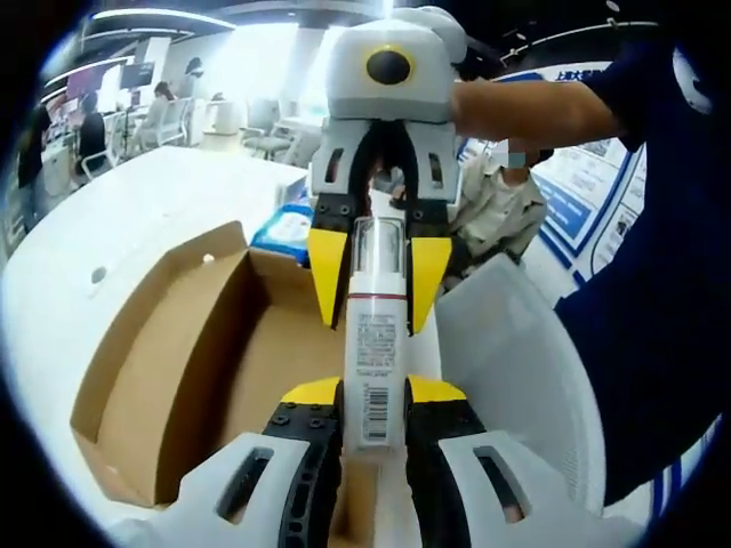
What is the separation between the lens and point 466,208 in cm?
105.3

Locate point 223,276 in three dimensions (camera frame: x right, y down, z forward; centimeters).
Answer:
(-16.1, 0.5, 22.2)

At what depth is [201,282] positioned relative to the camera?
8.99 inches

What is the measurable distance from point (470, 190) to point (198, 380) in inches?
43.98

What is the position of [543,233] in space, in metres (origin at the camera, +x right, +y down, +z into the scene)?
(1.244, -0.284, 1.444)

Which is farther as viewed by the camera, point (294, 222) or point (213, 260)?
point (294, 222)

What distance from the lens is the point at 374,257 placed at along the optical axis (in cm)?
11.5

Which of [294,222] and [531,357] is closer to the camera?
[531,357]

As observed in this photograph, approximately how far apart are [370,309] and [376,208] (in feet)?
2.010

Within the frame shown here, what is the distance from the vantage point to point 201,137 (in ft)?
9.318

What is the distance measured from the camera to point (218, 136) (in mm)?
3319

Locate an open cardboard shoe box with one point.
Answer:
(171,365)

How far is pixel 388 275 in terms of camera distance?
4.42 inches

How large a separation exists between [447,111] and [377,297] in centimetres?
11.8

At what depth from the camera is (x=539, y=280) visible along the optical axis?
4.010 ft

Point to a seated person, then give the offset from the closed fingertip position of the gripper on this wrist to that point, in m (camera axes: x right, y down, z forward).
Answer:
(503, 194), offset (0.573, -0.392, 0.794)

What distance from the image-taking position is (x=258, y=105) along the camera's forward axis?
2.074m

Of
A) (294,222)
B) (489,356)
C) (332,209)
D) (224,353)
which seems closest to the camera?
(332,209)

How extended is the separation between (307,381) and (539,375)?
0.944ft

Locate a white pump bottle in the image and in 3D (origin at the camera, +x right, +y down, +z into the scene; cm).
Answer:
[375, 343], at (0.0, 3.1, 10.1)

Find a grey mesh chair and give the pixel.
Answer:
[514, 377]
